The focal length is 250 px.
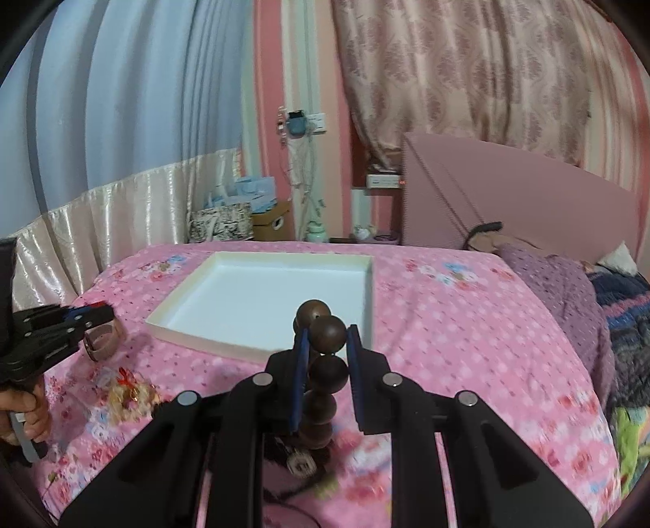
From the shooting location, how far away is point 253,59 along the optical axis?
869 mm

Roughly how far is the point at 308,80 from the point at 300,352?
1.20 m

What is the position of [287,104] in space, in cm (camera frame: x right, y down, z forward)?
(-18.1, -75.0, 97.9)

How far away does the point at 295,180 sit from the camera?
115.8 centimetres

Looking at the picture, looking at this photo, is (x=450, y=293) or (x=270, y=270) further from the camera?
(x=270, y=270)

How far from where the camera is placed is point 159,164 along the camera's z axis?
613mm

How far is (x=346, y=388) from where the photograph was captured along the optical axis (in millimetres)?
251

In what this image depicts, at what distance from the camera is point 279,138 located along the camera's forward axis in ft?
3.51

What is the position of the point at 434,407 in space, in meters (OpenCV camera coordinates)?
(0.033, 0.043, 0.063)

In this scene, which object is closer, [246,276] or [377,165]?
[246,276]

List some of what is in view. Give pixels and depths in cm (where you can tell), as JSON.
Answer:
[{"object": "red bow", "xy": [124, 378], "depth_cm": 21.8}, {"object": "tray", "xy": [195, 341], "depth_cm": 28.8}, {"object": "bedspread", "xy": [467, 325], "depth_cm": 30.9}, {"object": "bracelet", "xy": [328, 331]}, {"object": "band", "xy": [104, 343]}]

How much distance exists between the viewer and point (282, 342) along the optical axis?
1.048 ft

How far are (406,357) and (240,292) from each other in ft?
0.96

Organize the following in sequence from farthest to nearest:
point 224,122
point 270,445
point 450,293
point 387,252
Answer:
point 224,122
point 387,252
point 450,293
point 270,445

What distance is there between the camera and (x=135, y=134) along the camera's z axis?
508mm

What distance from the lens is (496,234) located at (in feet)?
2.99

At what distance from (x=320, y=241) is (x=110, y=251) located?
893mm

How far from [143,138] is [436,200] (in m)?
1.11
